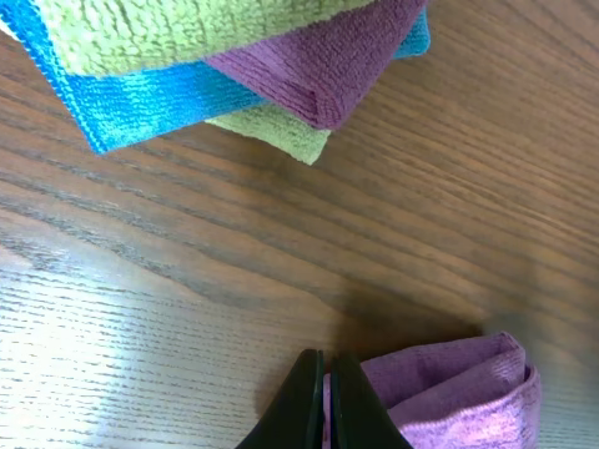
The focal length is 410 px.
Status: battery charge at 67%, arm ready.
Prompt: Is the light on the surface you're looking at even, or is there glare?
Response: Uneven, with glare at the lower left.

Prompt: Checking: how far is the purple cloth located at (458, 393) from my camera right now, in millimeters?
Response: 202 millimetres.

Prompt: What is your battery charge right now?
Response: 67%

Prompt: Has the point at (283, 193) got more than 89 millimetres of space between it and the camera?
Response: Yes.

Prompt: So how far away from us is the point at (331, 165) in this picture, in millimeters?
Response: 208 millimetres.

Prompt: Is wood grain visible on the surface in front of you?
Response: Yes, the surface shows clear wood grain.

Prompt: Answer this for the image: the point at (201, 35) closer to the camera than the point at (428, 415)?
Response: Yes.

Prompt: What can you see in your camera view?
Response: I can see green, blue and purple cloths on a wooden surface, and dark gripper fingers at the bottom edge.

